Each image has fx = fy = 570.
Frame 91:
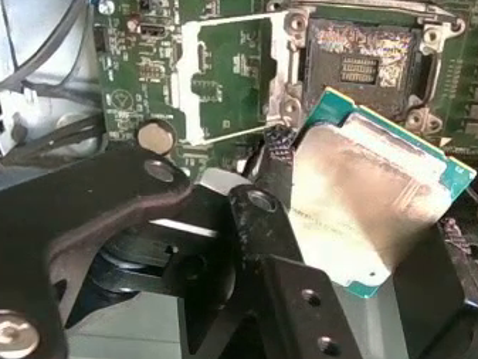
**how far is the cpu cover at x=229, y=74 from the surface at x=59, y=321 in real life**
Estimated: 26.4cm.

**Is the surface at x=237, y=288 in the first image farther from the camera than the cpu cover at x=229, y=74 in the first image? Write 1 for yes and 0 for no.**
0

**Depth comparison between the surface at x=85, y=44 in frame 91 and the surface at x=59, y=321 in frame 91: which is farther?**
The surface at x=85, y=44 in frame 91 is deeper.

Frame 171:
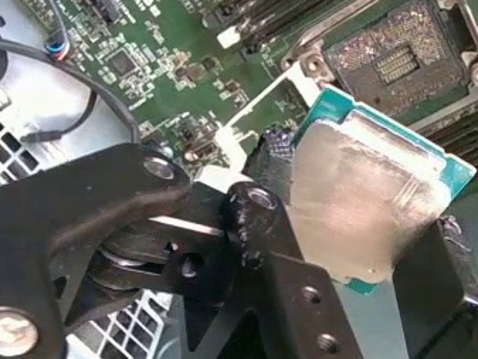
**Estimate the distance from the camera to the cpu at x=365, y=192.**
The camera is 14.1cm from the cpu at x=365, y=192.

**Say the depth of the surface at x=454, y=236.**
I'd estimate 13.9cm.

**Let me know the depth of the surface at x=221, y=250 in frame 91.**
Roughly 10.9cm from the viewpoint.

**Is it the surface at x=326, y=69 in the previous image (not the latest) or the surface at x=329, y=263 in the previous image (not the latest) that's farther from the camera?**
The surface at x=326, y=69 in the previous image (not the latest), I'd say.

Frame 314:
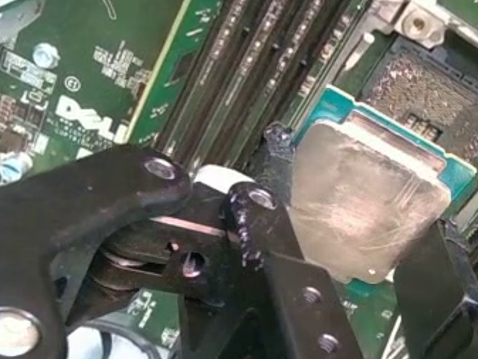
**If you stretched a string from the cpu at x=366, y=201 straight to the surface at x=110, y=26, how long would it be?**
About 10.3cm.

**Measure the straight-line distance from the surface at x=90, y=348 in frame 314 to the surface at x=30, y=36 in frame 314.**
Around 15.4cm.

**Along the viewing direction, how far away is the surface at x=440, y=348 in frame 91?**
Roughly 11.6cm.

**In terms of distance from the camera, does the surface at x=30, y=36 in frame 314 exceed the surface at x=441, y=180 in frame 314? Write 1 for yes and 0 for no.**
1

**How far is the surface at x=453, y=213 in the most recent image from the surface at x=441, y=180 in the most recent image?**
Straight line: 7.3cm.

